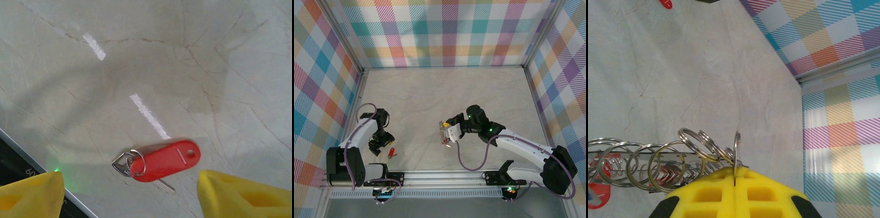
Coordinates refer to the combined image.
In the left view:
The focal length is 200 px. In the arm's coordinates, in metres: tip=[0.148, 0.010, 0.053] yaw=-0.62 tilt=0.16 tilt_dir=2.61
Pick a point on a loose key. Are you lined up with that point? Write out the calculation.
Loose key: at (166, 161)
Spot straight below the gripper: (139, 131)
Offset right in the picture ≈ 0.019 m
Offset up in the picture ≈ -0.017 m
Picture right, in the arm's axes = (cos(yaw), sin(yaw)) = (cos(-0.62), sin(-0.62)) = (0.814, -0.581)
Picture up, in the arm's axes = (-sin(yaw), cos(yaw)) = (0.581, 0.814)
Move = offset right × picture right + offset up × picture up = 0.019 × (0.814, -0.581) + (-0.017) × (0.581, 0.814) = (0.006, -0.025) m
New position = tip + move = (0.148, 0.010) + (0.006, -0.025) = (0.154, -0.015) m
Length of the move = √(0.006² + (-0.025)²) = 0.026 m
Lined up (within 0.02 m)? 0.026 ≥ 0.02, so no
